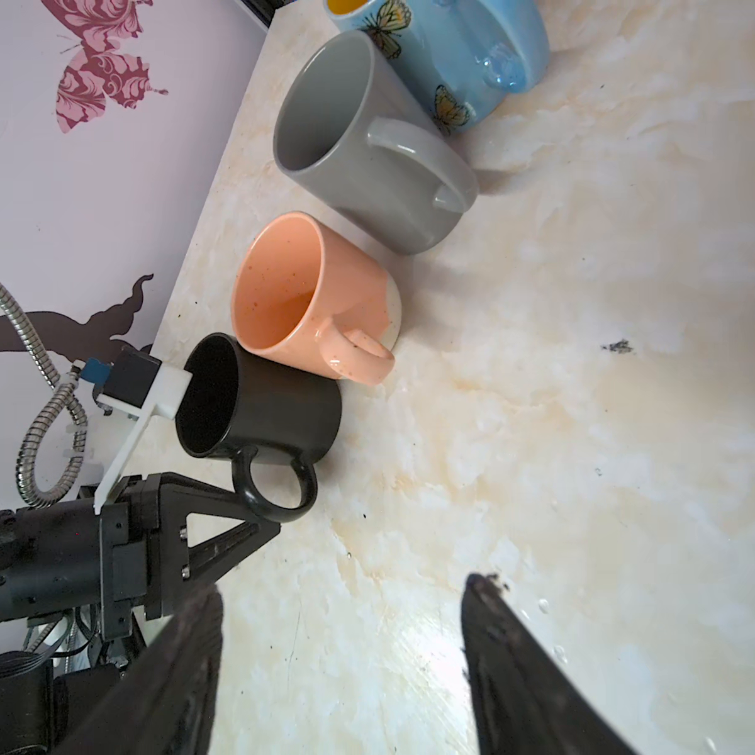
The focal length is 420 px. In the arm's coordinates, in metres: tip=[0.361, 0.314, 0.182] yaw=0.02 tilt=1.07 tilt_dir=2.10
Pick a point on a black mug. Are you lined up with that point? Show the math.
Black mug: pixel (267, 404)
Where the gripper would land if lowered straight down: (558, 572)
Error right in the picture ≈ -0.141 m
Error up in the picture ≈ 0.094 m
Picture right, in the arm's axes = (cos(yaw), sin(yaw)) = (cos(0.02), sin(0.02)) = (1.000, 0.020)
Picture up, in the arm's axes = (-sin(yaw), cos(yaw)) = (-0.020, 1.000)
Move = error right · picture right + error up · picture up = -0.141 · (1.000, 0.020) + 0.094 · (-0.020, 1.000) = (-0.143, 0.091) m
Target = tip + move = (0.361, 0.314) + (-0.143, 0.091) = (0.218, 0.405) m
Length of the move = √((-0.143)² + 0.091²) = 0.169 m
Lined up (within 0.02 m)? 0.169 ≥ 0.02, so no
